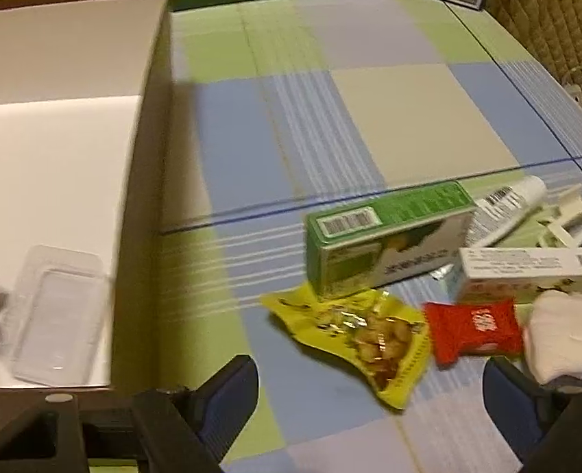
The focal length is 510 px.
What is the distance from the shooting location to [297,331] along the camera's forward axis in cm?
29.3

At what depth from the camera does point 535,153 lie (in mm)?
451

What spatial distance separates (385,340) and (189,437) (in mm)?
232

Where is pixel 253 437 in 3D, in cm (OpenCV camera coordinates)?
(-2.4, 11.3, 27.2)

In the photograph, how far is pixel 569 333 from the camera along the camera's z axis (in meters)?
0.27

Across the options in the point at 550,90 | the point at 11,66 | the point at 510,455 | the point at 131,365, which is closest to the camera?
the point at 131,365

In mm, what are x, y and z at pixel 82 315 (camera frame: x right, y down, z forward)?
(-136, 50, 309)

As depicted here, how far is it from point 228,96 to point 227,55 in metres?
0.07

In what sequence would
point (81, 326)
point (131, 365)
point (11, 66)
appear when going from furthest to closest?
point (11, 66), point (81, 326), point (131, 365)

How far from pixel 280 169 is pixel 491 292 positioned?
0.619ft

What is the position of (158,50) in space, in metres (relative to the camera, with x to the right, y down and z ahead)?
(-0.095, -0.128, 0.331)

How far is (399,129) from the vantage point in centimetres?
45.1

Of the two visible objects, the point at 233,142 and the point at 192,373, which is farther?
the point at 233,142

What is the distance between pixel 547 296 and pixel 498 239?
0.223ft

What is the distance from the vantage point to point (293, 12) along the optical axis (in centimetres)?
56.8

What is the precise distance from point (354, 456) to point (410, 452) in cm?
3.3

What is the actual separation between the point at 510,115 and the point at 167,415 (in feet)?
1.62

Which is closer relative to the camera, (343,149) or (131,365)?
(131,365)

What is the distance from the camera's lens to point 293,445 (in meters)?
0.27

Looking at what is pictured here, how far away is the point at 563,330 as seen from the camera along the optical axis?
0.28m

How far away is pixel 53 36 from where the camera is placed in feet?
1.25

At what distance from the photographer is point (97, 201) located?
367mm

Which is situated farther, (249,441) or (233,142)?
(233,142)
